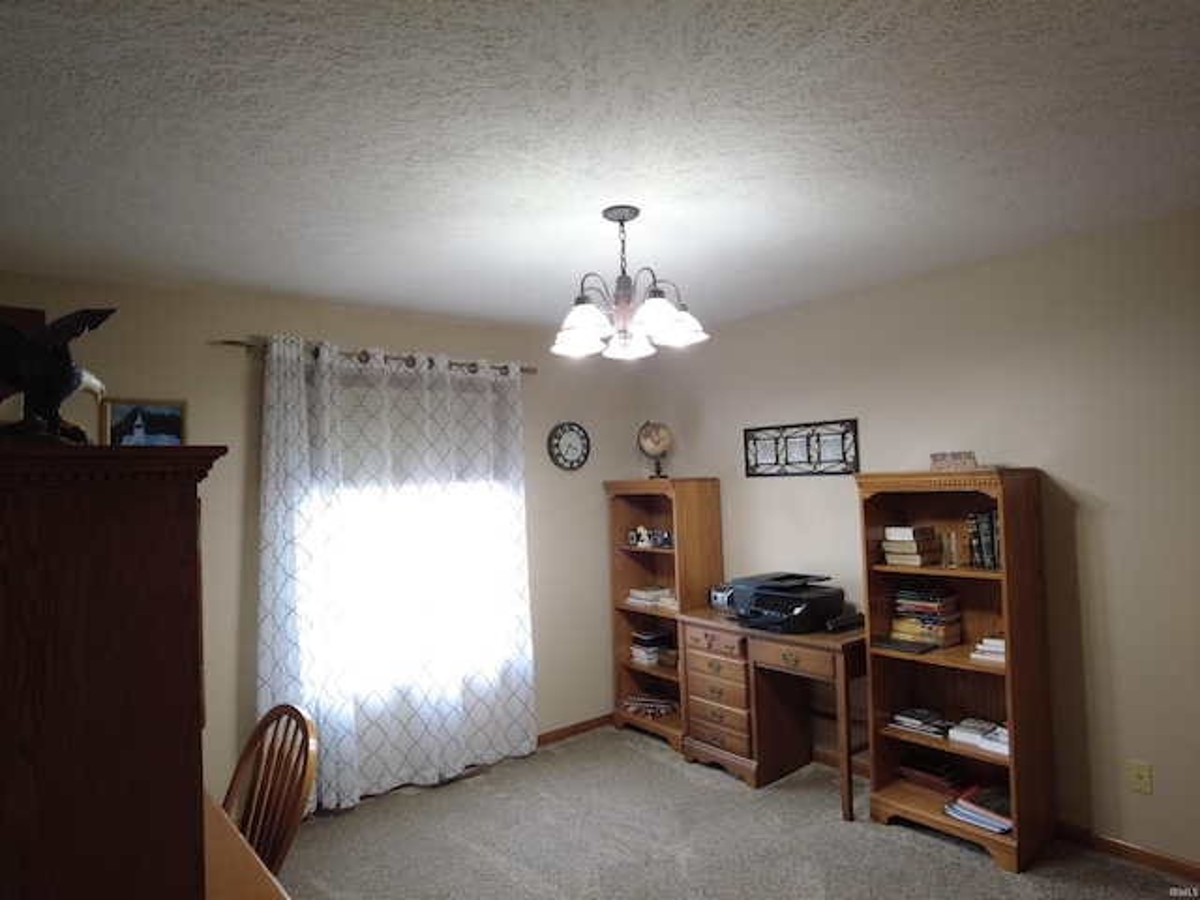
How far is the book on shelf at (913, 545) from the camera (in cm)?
306.8
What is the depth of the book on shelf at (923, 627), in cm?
306.4
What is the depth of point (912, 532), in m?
3.066
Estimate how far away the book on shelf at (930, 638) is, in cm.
305.1
